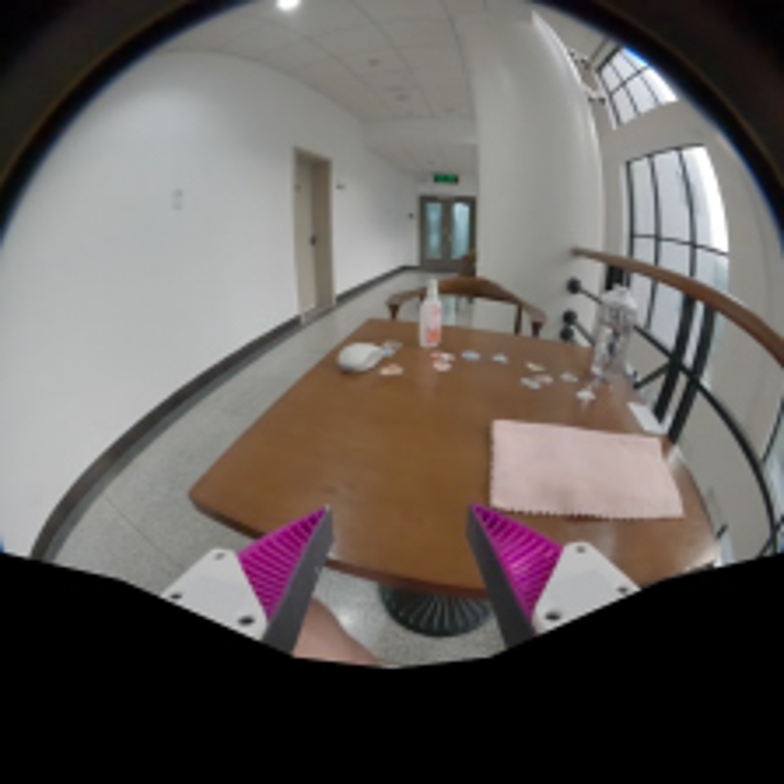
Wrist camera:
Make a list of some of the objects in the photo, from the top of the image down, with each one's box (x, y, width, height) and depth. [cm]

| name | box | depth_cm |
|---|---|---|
| wooden chair | [385, 276, 161, 60] | 132.4 |
| clear plastic bottle | [420, 280, 21, 66] | 64.8 |
| clear plastic bottle | [592, 287, 45, 95] | 47.4 |
| white computer mouse | [340, 343, 45, 28] | 57.2 |
| white card | [630, 402, 35, 32] | 45.5 |
| pink cloth | [490, 420, 192, 98] | 34.4 |

